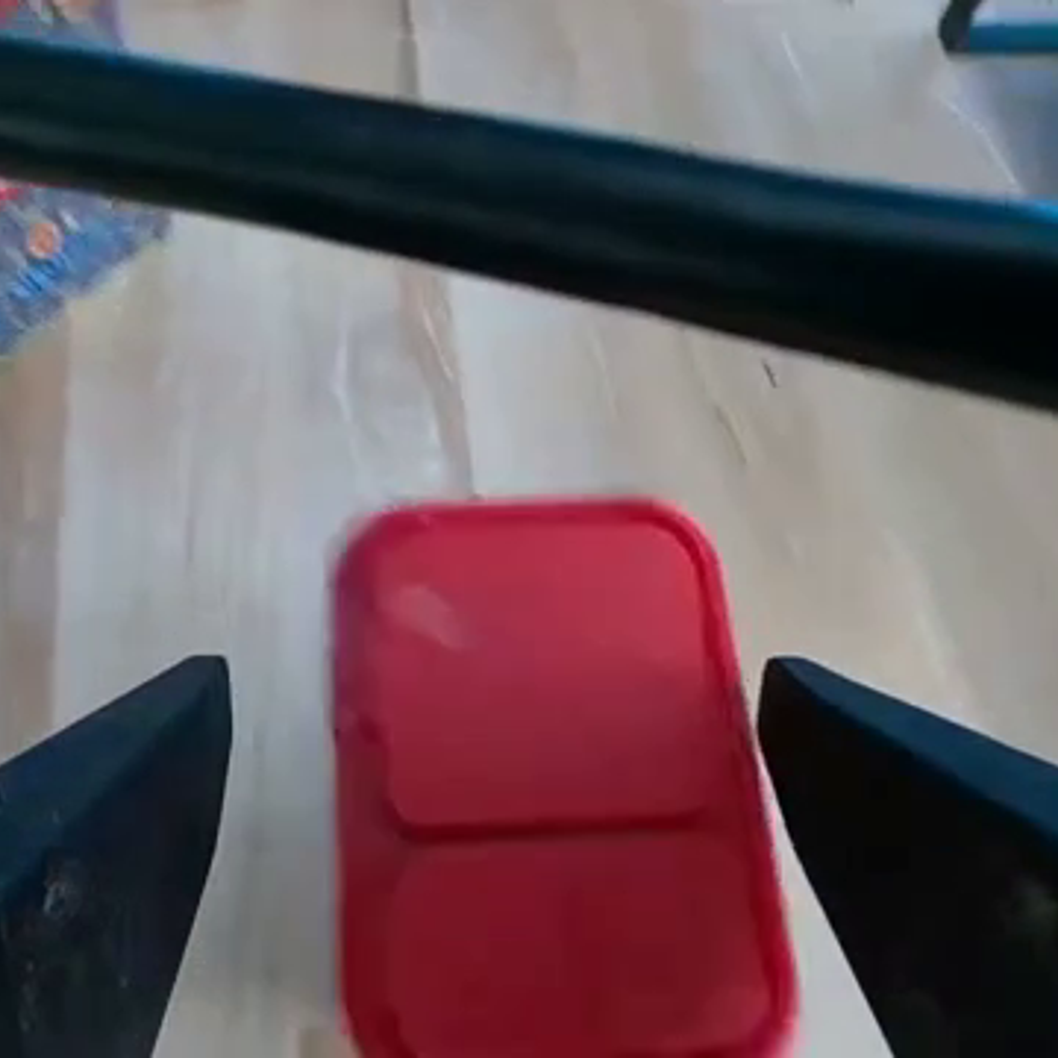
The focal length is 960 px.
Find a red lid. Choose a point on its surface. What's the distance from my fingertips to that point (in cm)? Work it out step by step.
Where the fingertips would meet: pixel (496, 698), depth: about 10.9 cm
Red lid: pixel (559, 886), depth: about 9.7 cm
Forward = object depth - fingertip depth = 9.7 - 10.9 = -1.2 cm
Right of the fingertips: about 0.5 cm
Down from the fingertips: about 1.7 cm
Distance = sqrt(forward^2 + right^2 + down^2) = sqrt((-1.2)^2 + 0.5^2 + 1.7^2) = 2.1 cm
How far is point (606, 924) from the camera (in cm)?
9.6
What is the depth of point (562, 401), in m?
0.218
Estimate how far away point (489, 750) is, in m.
0.102
